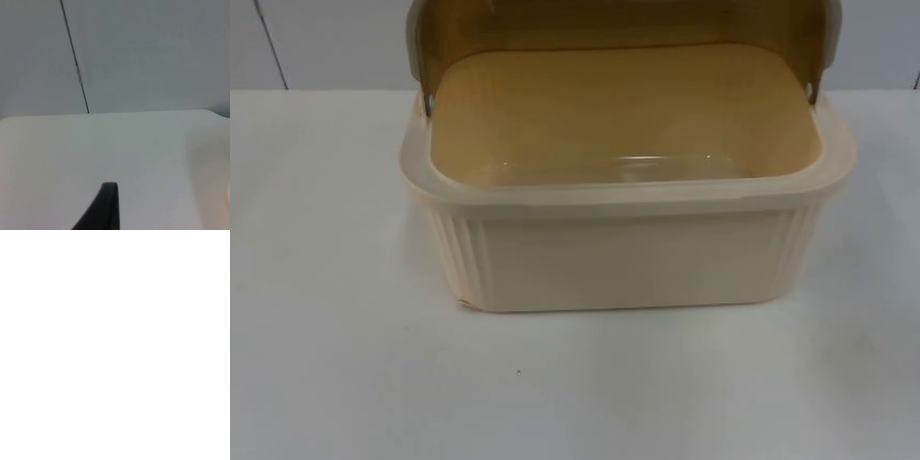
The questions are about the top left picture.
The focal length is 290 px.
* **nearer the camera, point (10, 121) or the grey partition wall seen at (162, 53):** grey partition wall seen at (162, 53)
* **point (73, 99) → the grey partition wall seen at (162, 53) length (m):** 0.218
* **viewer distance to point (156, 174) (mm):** 571
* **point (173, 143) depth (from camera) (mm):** 614
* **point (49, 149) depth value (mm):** 626
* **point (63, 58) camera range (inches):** 21.5
